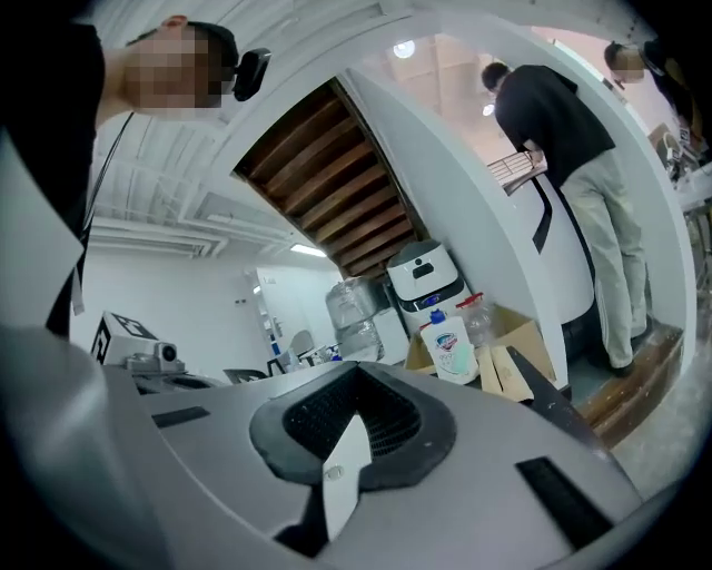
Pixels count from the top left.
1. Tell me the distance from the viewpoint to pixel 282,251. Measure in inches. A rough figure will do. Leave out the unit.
117
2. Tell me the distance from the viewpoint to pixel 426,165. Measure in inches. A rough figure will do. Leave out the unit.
35
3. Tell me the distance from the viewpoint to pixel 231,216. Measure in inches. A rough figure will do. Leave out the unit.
67
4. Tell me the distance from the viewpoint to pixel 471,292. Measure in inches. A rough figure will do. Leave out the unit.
51
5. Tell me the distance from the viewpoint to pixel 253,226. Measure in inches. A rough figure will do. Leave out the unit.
79
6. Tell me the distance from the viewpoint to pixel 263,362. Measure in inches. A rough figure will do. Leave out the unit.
81
